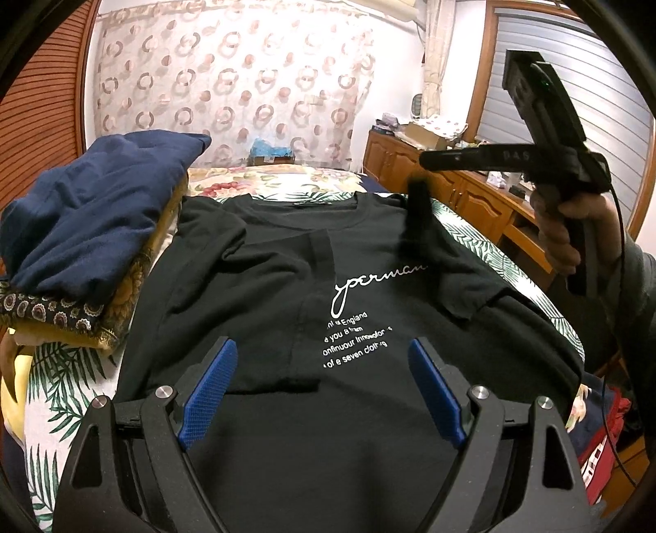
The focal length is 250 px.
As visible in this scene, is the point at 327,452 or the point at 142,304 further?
the point at 142,304

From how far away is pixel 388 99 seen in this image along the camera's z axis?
1.890 meters

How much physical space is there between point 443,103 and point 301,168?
148.7 cm

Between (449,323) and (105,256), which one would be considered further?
(449,323)

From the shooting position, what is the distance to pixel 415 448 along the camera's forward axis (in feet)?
0.433

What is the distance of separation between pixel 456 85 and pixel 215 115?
6.641ft

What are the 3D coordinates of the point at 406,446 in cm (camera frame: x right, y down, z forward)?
(5.6, 11.2, 13.4)

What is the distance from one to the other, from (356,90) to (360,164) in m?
0.737

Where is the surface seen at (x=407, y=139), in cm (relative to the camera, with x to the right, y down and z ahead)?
(68.2, -109.4, 172.6)

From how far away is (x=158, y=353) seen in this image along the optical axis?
14.5 centimetres

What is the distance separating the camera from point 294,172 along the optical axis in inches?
54.95

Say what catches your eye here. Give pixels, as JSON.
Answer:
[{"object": "palm-leaf bedsheet", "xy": [61, 370]}]

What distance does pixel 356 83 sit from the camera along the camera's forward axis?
170.6 cm

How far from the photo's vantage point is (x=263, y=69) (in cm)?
144.2

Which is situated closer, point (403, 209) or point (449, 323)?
point (449, 323)

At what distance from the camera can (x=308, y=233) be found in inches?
11.22

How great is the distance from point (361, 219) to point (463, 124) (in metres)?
1.966

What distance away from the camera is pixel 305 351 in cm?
17.9
